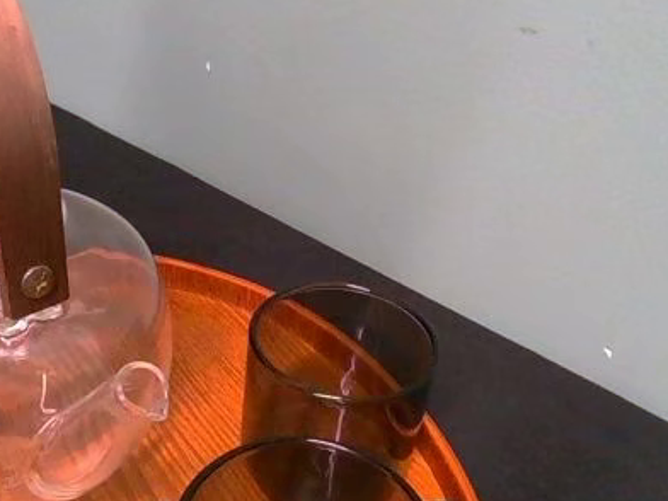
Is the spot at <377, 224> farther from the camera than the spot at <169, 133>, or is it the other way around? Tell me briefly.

I'd go with the spot at <169, 133>.

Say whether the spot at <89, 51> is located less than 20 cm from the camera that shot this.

No

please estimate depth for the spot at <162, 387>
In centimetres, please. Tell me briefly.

Depth: 17.1 cm.

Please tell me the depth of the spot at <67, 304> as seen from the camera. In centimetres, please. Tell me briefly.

Around 19.8 cm.

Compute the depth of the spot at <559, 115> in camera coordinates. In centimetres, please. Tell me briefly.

Around 33.3 cm.

